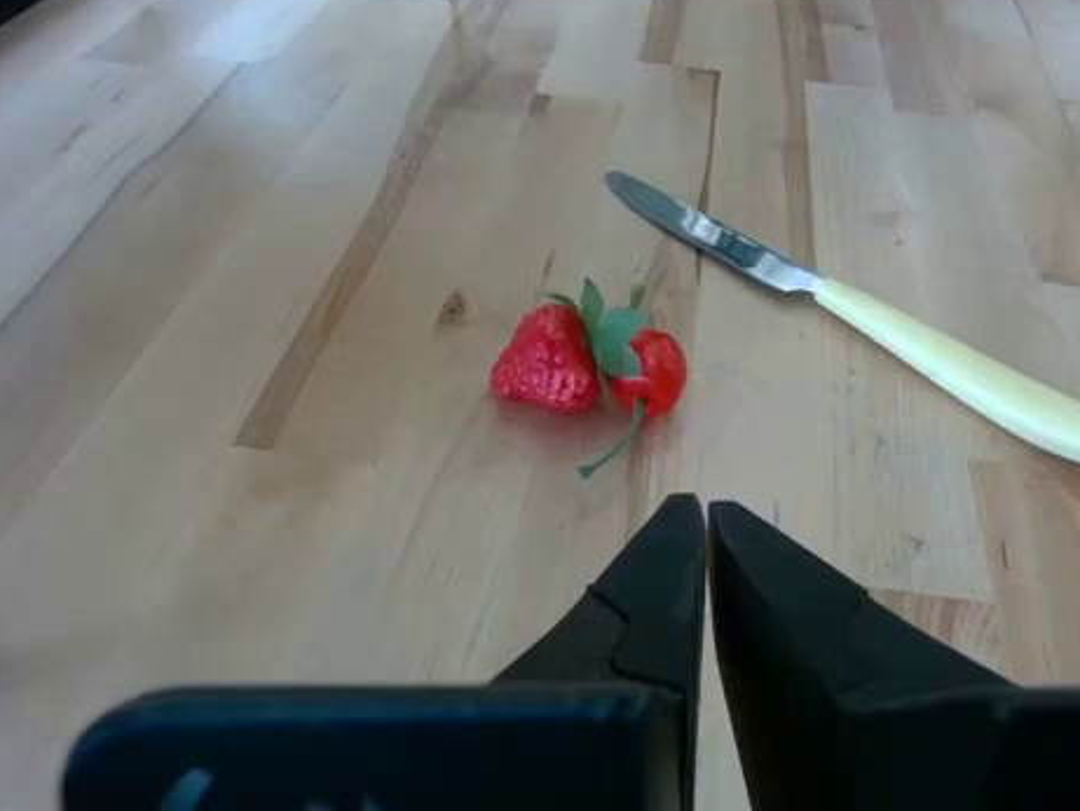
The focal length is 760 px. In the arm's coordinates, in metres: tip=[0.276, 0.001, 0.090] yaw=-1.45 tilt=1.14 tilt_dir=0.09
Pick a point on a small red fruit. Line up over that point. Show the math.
Small red fruit: pixel (586, 364)
Going straight down, the gripper lands at: (653, 758)
Offset right in the picture ~ -0.021 m
Offset up in the picture ~ 0.100 m
Picture right, in the arm's axes = (cos(yaw), sin(yaw)) = (cos(-1.45), sin(-1.45)) = (0.121, -0.993)
Picture up, in the arm's axes = (-sin(yaw), cos(yaw)) = (0.993, 0.121)
Move = offset right * picture right + offset up * picture up = -0.021 * (0.121, -0.993) + 0.100 * (0.993, 0.121) = (0.097, 0.033) m
Target = tip + move = (0.276, 0.001) + (0.097, 0.033) = (0.373, 0.034) m
Length of the move = sqrt(0.097**2 + 0.033**2) = 0.102 m
Lined up before the move (within 0.02 m)? 0.102 >= 0.02, so no
